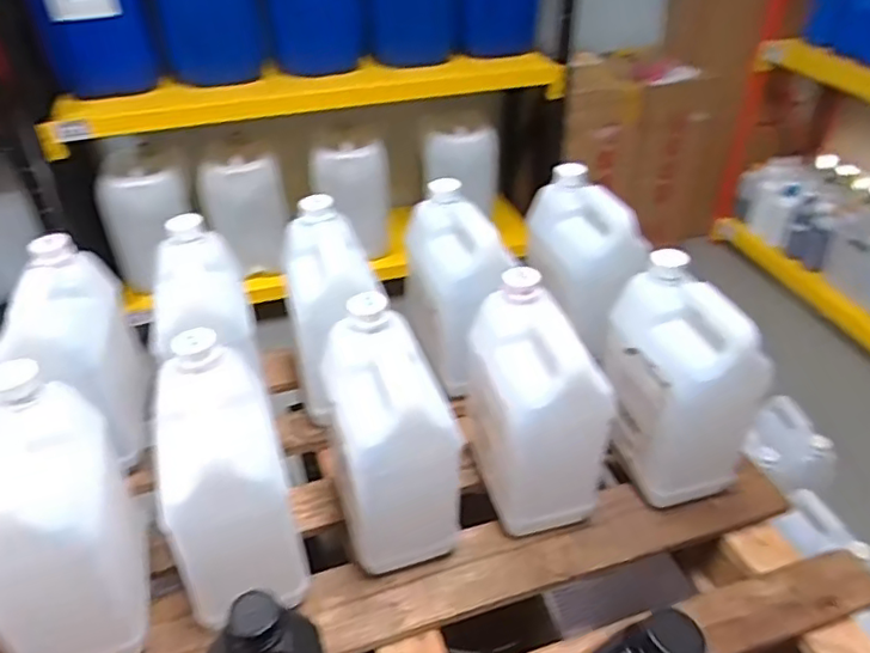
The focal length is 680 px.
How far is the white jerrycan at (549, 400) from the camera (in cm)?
85.5
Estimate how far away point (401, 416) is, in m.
0.749
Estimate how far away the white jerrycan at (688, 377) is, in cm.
89.4
